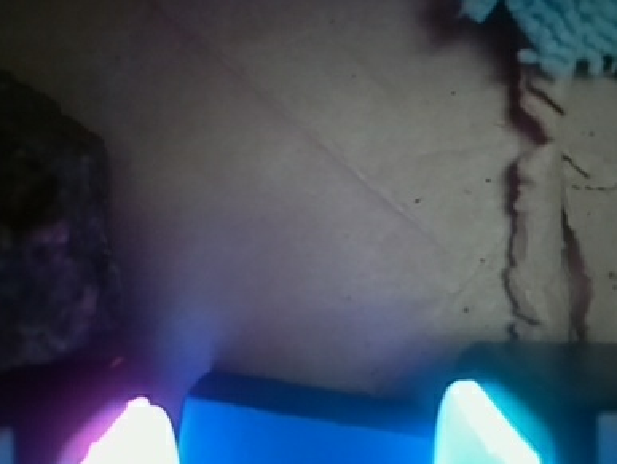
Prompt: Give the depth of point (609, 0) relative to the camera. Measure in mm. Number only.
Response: 84

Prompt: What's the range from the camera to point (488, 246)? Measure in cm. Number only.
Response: 10

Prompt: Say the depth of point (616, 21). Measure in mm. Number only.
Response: 88

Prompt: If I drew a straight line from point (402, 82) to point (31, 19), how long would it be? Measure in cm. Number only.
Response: 7

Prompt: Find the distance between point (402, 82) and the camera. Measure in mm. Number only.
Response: 99

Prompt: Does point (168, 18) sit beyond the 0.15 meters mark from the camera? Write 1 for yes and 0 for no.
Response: 0

